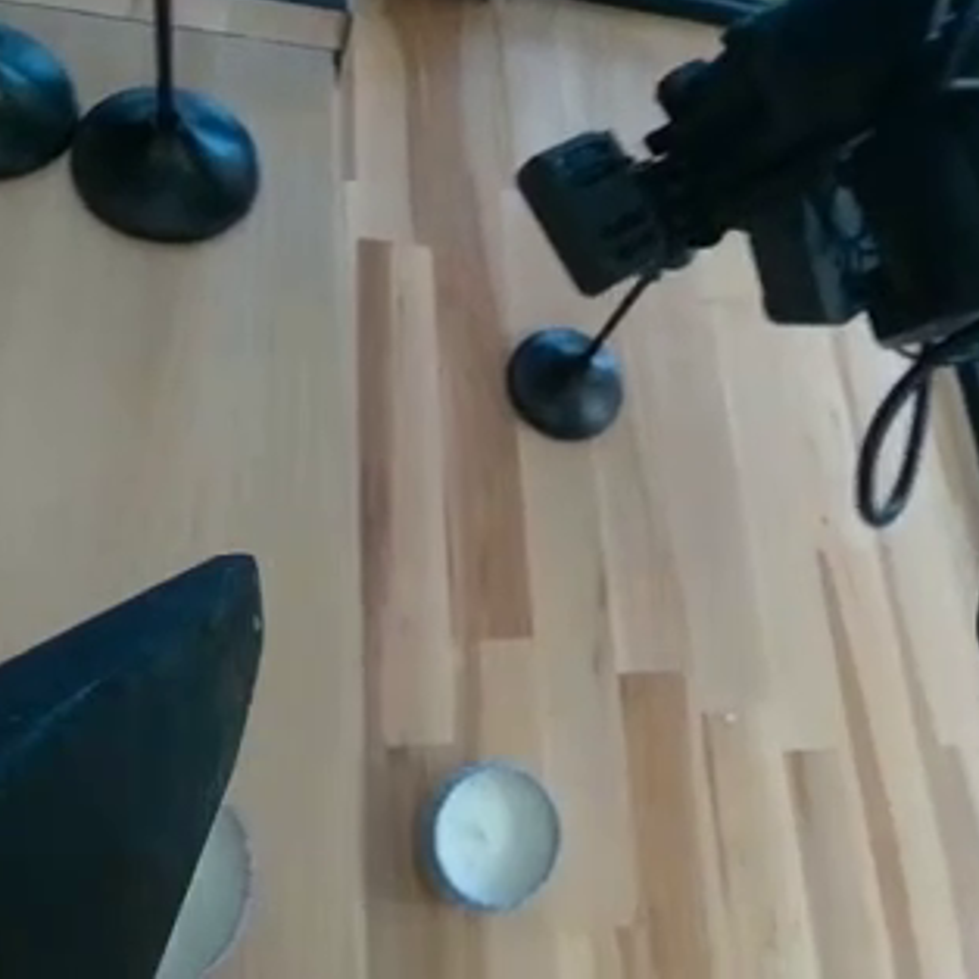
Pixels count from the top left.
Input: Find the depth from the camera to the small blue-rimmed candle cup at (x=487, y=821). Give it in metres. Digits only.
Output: 0.453
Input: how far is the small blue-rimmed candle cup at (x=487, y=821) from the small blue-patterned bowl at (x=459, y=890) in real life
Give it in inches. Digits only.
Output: 1.3
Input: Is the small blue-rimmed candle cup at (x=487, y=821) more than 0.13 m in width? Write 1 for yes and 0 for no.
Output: 0
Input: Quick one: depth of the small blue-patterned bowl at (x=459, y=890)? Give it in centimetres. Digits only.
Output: 43.1
